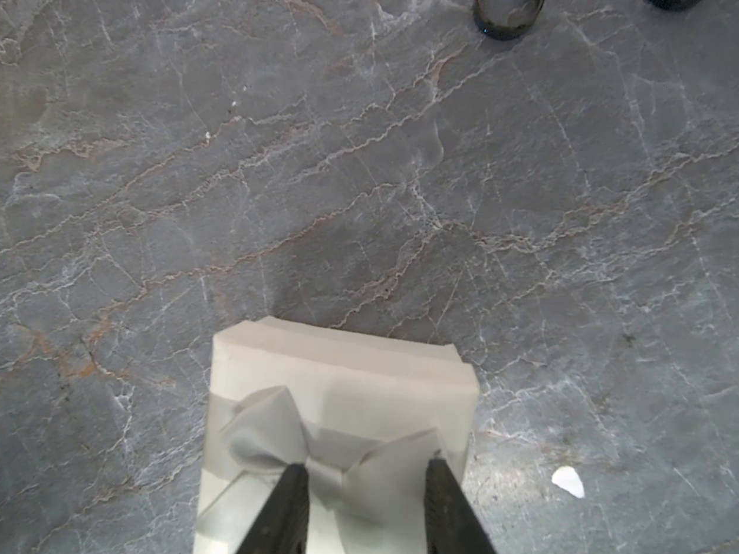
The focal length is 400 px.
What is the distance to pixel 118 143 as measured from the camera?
15.6cm

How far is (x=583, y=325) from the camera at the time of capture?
14.4 cm

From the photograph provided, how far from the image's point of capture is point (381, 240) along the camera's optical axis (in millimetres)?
149

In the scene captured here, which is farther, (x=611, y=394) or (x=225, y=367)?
(x=611, y=394)

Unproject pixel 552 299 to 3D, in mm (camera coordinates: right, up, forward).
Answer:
(65, -7, 144)

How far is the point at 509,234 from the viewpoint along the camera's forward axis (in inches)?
5.69

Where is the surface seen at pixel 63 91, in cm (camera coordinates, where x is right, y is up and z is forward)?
(-12.4, 7.1, 15.7)

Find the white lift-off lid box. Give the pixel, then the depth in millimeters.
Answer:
[337, 373], 105 millimeters

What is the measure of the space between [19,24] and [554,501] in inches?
10.68

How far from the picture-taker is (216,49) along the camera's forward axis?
5.91 inches

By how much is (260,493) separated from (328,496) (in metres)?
0.02

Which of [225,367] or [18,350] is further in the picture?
[18,350]

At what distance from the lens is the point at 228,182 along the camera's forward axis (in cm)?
15.3

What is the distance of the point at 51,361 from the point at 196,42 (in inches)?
5.34

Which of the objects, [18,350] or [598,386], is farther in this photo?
[18,350]

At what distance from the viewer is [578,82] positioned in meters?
0.14

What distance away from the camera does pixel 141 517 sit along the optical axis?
164 millimetres

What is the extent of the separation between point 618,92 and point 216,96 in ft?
0.48
